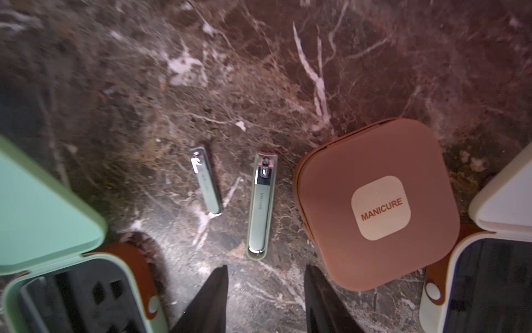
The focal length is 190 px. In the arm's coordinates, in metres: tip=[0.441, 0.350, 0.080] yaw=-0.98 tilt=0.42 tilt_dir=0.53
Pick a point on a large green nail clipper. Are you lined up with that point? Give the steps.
Large green nail clipper: pixel (260, 205)
Where the gripper would land: (262, 232)
Gap right in the picture ≈ -0.002 m
Gap up in the picture ≈ 0.023 m
Picture right, in the arm's axes = (cos(yaw), sin(yaw)) = (cos(-0.98), sin(-0.98)) = (0.557, -0.830)
Picture up, in the arm's axes = (-sin(yaw), cos(yaw)) = (0.830, 0.557)
Move = gap right × picture right + gap up × picture up = -0.002 × (0.557, -0.830) + 0.023 × (0.830, 0.557) = (0.018, 0.014) m
Target = tip + move = (0.441, 0.350) + (0.018, 0.014) = (0.459, 0.364) m
Distance to move = √(0.018² + 0.014²) = 0.023 m
Lined up (within 0.02 m)? 0.023 ≥ 0.02, so no
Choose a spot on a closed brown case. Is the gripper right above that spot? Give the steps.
Closed brown case: pixel (377, 207)
Where the gripper would land: (262, 232)
Gap right in the picture ≈ 0.084 m
Gap up in the picture ≈ 0.024 m
Picture right, in the arm's axes = (cos(yaw), sin(yaw)) = (cos(-0.98), sin(-0.98)) = (0.557, -0.830)
Picture up, in the arm's axes = (-sin(yaw), cos(yaw)) = (0.830, 0.557)
Move = gap right × picture right + gap up × picture up = 0.084 × (0.557, -0.830) + 0.024 × (0.830, 0.557) = (0.067, -0.056) m
Target = tip + move = (0.441, 0.350) + (0.067, -0.056) = (0.508, 0.294) m
Distance to move = √(0.067² + (-0.056)²) = 0.087 m
Lined up (within 0.02 m)? 0.087 ≥ 0.02, so no
